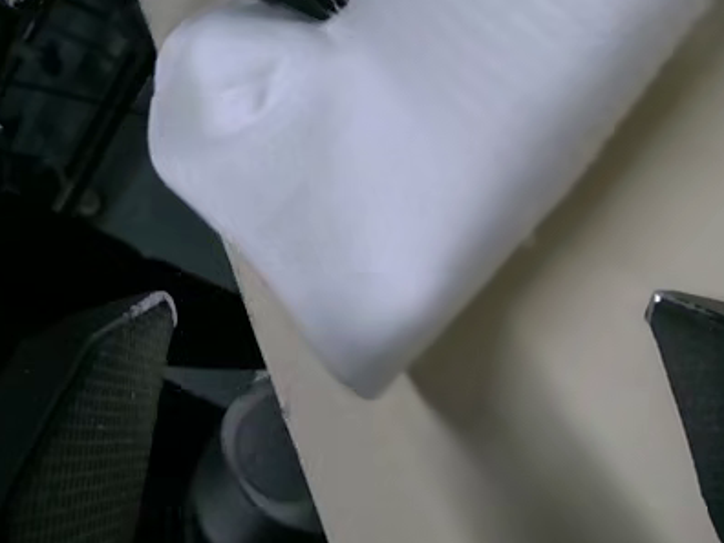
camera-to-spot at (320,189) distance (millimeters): 143
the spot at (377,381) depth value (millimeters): 127
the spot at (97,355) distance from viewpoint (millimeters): 79
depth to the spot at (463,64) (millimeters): 125
